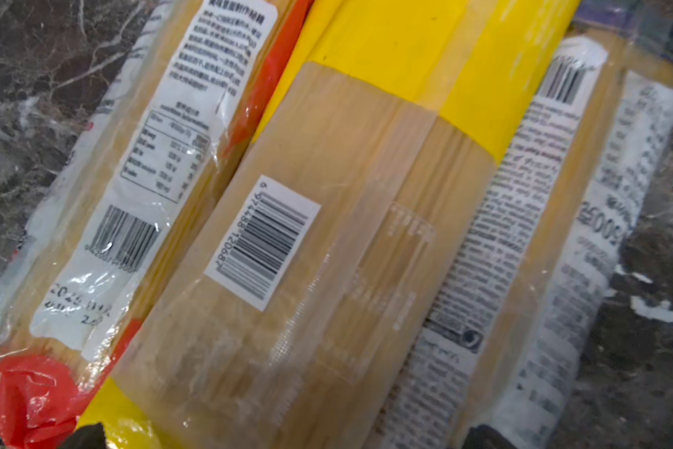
how far to the barcode sticker at (260,245) from gripper tips in each direction
(Unit: centimeters) Count right and up and forward as positive.
Answer: [-0.6, 3.1, 4.5]
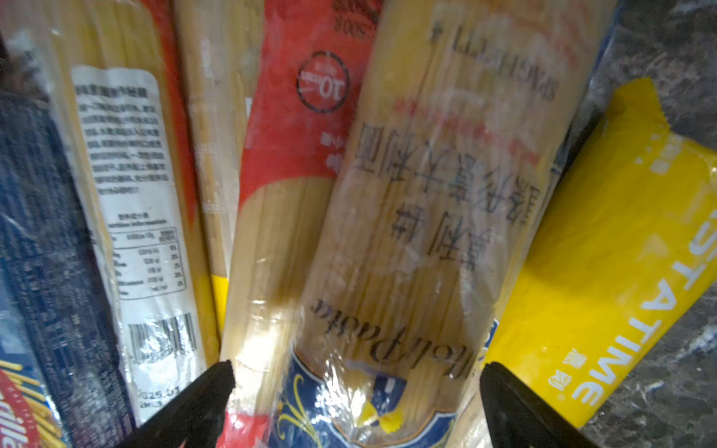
how far to the yellow pack from gripper tips in each direction
(Unit: centimeters) Use signs: + is right and up and forward.
Answer: [12.6, 2.2, 3.6]
